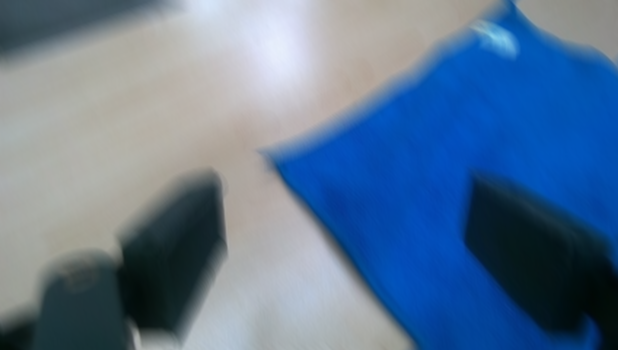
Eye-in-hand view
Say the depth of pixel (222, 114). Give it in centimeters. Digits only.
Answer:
23.3
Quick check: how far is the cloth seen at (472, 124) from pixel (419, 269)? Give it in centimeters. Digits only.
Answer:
12.3
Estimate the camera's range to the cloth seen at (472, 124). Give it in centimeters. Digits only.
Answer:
23.4
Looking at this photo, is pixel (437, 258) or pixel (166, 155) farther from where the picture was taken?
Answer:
pixel (166, 155)
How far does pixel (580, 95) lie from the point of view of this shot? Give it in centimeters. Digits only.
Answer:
26.0
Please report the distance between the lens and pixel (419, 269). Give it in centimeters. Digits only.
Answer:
17.5
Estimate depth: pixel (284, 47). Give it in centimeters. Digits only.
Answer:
28.1
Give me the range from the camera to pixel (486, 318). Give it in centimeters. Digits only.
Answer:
16.1
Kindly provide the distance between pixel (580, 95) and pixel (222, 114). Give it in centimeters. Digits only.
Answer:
29.1
